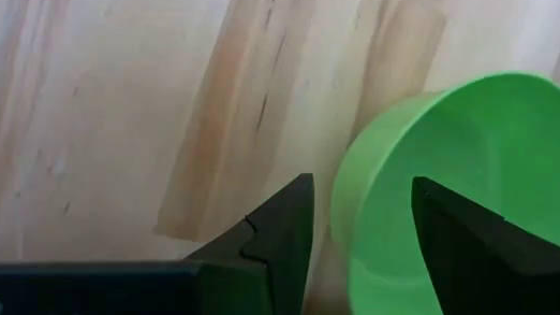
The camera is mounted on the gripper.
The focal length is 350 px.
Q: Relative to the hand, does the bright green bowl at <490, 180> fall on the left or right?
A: right
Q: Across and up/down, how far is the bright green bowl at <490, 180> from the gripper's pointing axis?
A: 7.0 centimetres right; 2.9 centimetres down.
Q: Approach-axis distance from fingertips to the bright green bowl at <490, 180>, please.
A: Roughly 6.1 centimetres.
